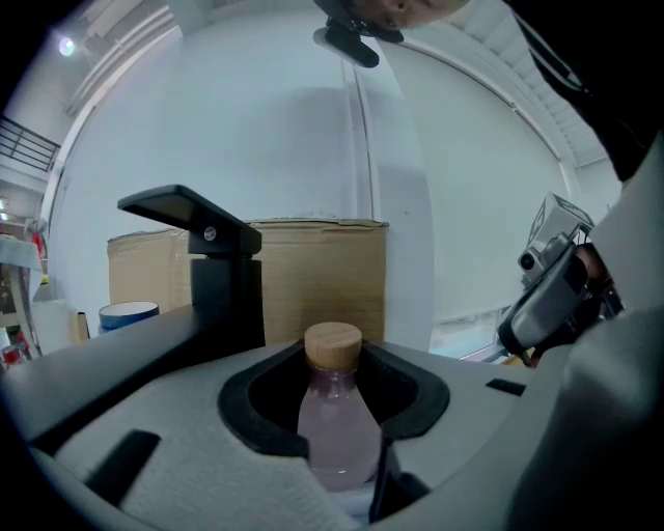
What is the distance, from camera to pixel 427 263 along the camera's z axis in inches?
8.47

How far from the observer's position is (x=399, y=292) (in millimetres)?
210

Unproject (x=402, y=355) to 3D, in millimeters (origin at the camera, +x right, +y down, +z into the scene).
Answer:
(40, 52, 78)

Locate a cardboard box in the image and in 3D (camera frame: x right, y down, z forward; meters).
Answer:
[312, 271], at (-0.024, 0.008, 0.192)

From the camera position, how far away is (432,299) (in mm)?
215

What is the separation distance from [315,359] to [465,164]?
33.39 inches

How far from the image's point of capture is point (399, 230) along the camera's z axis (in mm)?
214

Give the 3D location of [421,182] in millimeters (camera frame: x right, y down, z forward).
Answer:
(147, -136, 220)

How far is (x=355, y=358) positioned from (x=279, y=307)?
0.125 meters

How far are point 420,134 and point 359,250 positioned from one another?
0.642 metres

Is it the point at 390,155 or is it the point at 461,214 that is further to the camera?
the point at 461,214

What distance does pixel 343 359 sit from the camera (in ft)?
0.284

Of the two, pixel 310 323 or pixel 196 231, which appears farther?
pixel 310 323

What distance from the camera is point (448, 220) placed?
466 mm

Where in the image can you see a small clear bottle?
[337,430]

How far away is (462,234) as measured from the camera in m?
0.470

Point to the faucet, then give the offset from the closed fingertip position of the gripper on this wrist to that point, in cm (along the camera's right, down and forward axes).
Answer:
[209, 275], offset (-8.7, -4.6, -2.5)

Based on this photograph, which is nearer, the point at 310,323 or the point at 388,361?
the point at 388,361

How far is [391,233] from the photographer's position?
0.699 feet

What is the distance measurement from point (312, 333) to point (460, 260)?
1.965 ft
